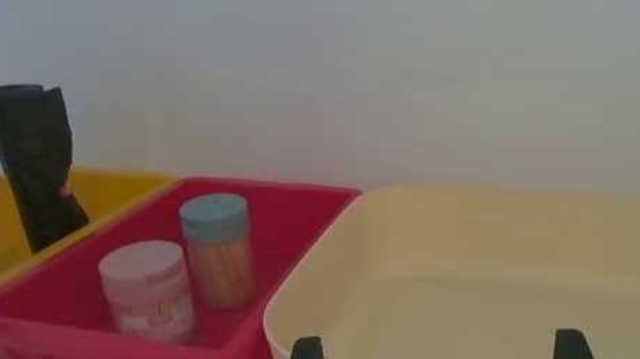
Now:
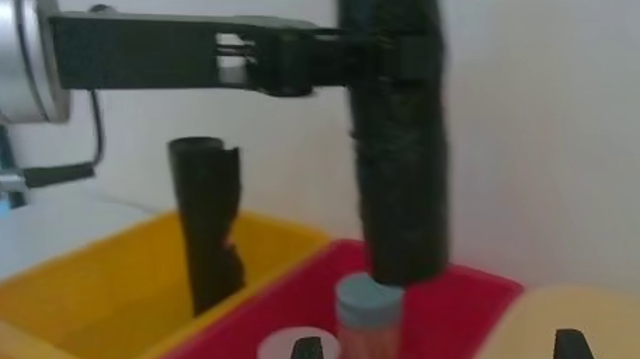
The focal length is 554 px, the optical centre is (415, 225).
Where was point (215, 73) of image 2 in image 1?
moved
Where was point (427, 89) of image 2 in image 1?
moved
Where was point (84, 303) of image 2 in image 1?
out of view
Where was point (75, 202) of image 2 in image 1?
out of view
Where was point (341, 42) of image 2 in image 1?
moved
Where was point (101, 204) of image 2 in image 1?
out of view
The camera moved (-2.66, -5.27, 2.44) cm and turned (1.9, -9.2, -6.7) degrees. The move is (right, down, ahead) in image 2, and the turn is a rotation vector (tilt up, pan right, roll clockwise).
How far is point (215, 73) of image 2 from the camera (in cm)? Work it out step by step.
Same point in image 1: it moved, so can't triangulate
Depth by eye ≈ 22.7 cm
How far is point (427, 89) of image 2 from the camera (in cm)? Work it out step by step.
Same point in image 1: it moved, so can't triangulate
Depth by eye ≈ 26.3 cm
